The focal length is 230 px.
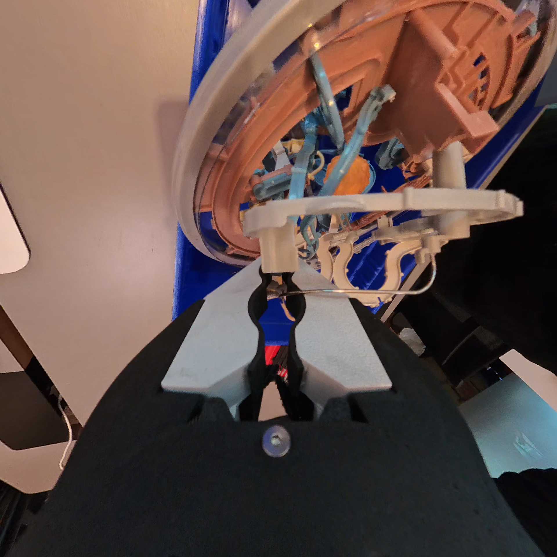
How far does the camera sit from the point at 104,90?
169 mm

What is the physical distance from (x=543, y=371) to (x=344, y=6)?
78.70 inches

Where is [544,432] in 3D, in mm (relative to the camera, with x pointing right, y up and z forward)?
(1825, -1056, 1606)

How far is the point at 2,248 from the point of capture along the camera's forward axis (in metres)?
0.214

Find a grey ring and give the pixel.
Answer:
[193,168]

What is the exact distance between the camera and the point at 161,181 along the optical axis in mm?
216

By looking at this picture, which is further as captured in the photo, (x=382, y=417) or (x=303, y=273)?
(x=303, y=273)

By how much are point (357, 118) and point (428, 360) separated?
192.2cm

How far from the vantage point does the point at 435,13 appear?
7.5cm

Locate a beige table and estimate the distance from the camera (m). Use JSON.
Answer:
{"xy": [90, 150], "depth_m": 0.189}

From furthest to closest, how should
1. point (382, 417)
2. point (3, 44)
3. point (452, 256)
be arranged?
point (452, 256) → point (3, 44) → point (382, 417)

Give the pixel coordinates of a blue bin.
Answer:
(184, 277)

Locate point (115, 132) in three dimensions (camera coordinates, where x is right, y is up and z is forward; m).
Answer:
(-0.130, 0.116, 0.186)

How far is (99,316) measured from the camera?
294 mm

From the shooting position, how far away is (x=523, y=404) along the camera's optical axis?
1.689 meters

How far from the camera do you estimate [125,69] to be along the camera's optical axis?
0.544ft

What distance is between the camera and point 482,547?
37 mm

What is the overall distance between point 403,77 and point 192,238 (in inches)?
4.60

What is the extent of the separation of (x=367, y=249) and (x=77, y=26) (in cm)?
28.1

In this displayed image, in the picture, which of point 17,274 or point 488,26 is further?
point 17,274
